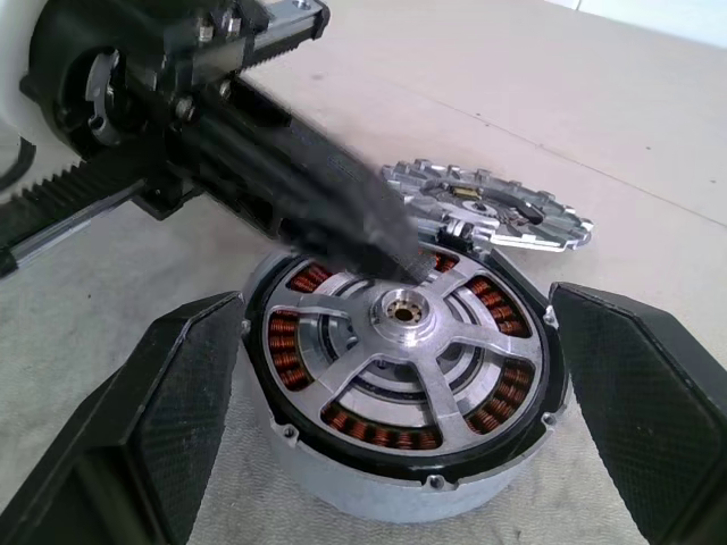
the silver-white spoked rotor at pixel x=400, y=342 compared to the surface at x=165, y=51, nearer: the surface at x=165, y=51
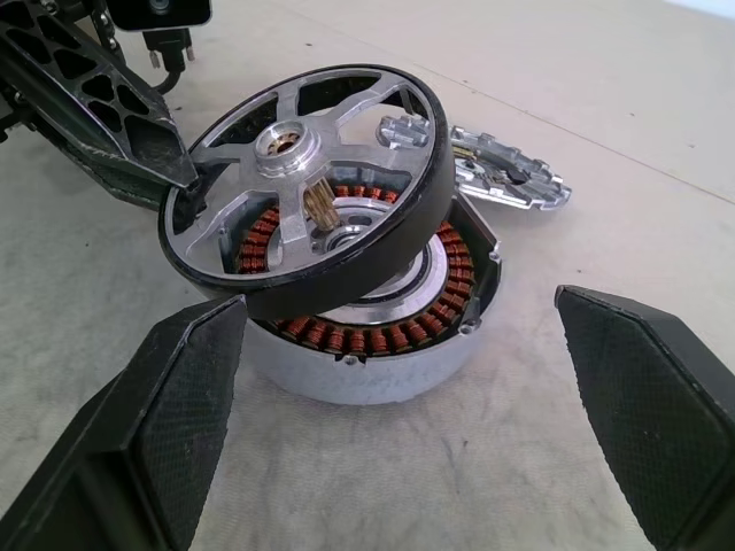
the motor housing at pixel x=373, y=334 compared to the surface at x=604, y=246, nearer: the motor housing at pixel x=373, y=334
